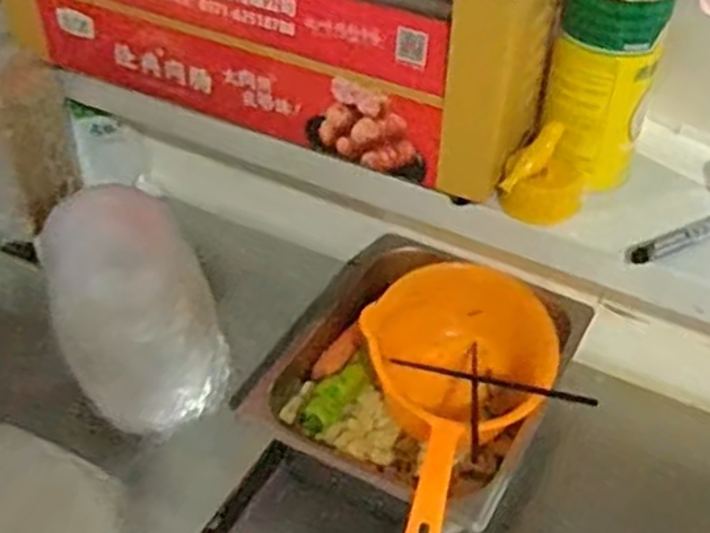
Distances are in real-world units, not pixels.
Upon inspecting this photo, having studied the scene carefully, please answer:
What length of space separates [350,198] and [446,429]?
393 mm

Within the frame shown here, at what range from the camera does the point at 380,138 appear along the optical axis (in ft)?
2.72

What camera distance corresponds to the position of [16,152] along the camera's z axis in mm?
982

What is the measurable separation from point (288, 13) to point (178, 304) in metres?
0.29

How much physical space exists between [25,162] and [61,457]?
0.35 meters

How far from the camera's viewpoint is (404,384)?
90.6 cm

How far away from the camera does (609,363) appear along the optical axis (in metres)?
0.90

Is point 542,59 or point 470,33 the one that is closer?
point 470,33

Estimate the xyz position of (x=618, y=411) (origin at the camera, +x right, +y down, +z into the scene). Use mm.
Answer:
(280, 153, 898)

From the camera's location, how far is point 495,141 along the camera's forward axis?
781mm

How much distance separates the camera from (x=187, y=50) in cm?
89.2

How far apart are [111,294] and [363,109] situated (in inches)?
11.31

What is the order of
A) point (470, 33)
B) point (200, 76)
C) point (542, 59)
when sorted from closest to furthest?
point (470, 33) < point (542, 59) < point (200, 76)

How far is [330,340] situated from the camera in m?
0.95

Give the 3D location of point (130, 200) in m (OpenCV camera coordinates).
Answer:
(-0.202, -0.059, 0.805)

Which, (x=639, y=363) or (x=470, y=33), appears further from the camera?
(x=639, y=363)

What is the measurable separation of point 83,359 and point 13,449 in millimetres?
106

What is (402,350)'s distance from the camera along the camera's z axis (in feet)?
3.04

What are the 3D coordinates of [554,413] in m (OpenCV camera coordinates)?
(0.214, 0.158, 0.913)

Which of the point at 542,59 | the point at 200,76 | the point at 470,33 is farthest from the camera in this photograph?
the point at 200,76

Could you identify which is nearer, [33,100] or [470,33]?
[470,33]

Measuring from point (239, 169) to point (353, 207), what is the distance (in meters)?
0.15

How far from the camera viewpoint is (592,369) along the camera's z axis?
0.90 m
